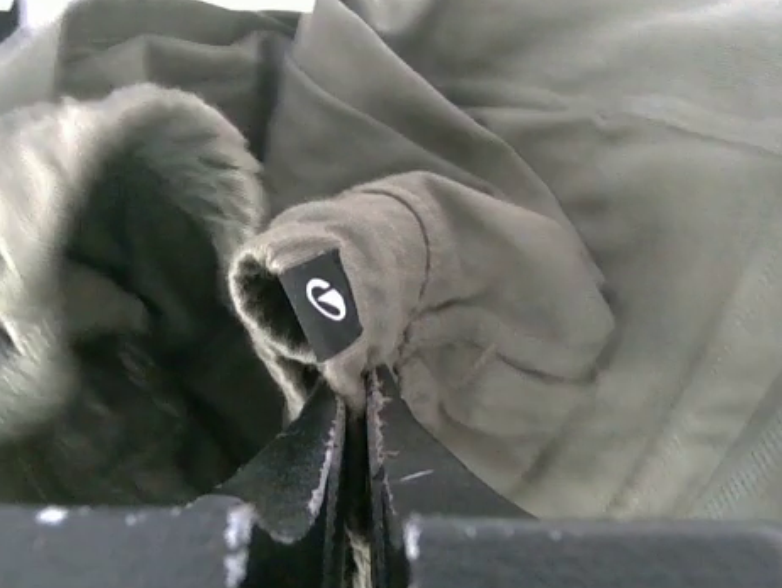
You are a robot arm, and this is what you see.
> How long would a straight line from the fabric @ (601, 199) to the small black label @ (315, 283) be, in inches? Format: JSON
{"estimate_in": 4.4}
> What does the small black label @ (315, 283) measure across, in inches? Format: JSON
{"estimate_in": 0.5}
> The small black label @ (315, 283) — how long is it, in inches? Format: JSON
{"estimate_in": 0.8}
